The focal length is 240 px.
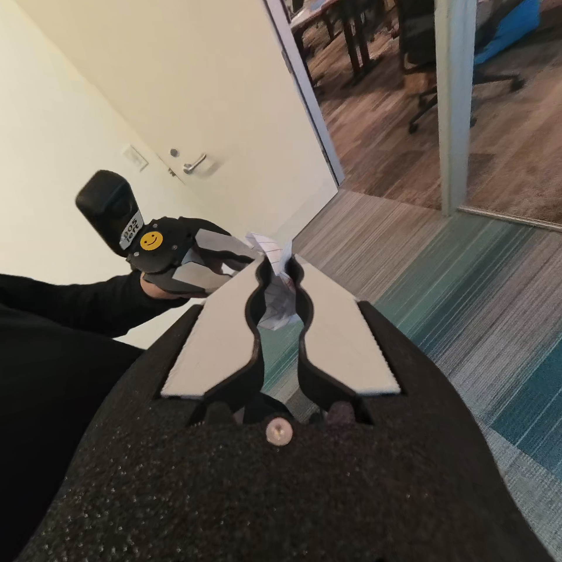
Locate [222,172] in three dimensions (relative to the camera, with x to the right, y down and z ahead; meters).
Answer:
(-0.355, -0.655, 1.420)

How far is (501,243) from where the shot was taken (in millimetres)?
1129

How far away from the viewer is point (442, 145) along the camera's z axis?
3.521 ft

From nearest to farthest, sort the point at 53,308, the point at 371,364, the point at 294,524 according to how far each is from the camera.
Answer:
the point at 294,524 < the point at 371,364 < the point at 53,308

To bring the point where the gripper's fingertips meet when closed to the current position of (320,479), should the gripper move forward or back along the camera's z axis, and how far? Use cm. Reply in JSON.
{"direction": "back", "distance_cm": 10.8}

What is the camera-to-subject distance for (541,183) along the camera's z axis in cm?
118.8

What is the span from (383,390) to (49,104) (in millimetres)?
1666

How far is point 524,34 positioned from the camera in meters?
1.80

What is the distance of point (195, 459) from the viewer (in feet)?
0.15

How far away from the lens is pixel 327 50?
465.4 cm

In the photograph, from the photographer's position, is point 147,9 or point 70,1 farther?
point 147,9

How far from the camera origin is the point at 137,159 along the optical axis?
4.258 feet

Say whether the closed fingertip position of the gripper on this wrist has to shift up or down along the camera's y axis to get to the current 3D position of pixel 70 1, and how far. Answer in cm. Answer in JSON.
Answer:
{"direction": "up", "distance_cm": 105.8}

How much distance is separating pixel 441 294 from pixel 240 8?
1.71m

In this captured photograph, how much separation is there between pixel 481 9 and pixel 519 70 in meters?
0.78

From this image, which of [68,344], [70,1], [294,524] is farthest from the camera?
[70,1]

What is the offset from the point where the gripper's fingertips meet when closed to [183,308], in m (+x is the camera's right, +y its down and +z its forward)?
(-0.741, 0.219, 1.633)

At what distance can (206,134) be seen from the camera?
51.15 inches

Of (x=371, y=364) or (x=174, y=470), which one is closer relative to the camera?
(x=174, y=470)

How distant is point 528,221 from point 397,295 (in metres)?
0.66

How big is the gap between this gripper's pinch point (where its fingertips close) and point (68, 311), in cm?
41.5

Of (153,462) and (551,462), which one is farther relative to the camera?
(551,462)

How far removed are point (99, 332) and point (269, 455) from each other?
0.47 m

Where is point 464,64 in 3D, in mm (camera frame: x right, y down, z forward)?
(674, -798, 868)

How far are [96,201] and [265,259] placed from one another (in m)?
0.17

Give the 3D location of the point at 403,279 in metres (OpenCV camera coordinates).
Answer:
(0.663, -0.009, 1.277)

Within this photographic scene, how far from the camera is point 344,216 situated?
179.0cm
